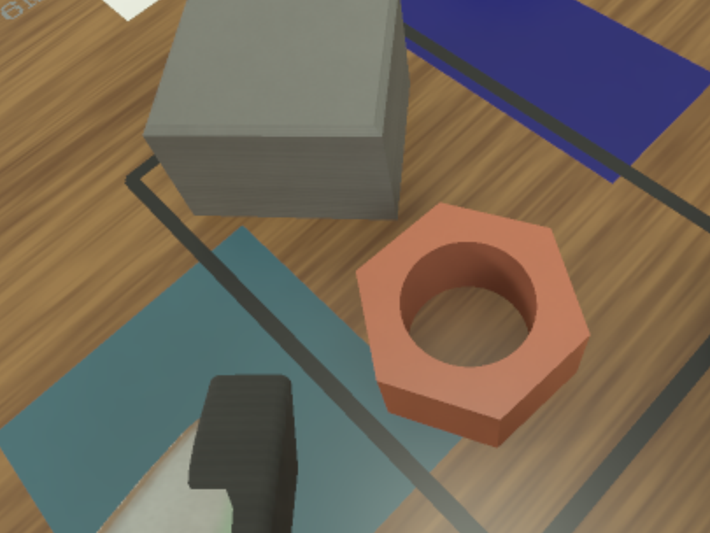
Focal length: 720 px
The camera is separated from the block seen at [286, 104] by 11.9 cm.
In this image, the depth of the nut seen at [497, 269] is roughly 12.1 cm.
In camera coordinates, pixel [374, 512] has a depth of 11.6 cm.
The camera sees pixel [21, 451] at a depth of 13.0 cm.
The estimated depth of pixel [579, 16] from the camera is 15.7 cm.
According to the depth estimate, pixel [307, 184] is 13.0 cm from the camera.
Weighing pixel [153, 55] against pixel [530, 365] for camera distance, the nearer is pixel [530, 365].
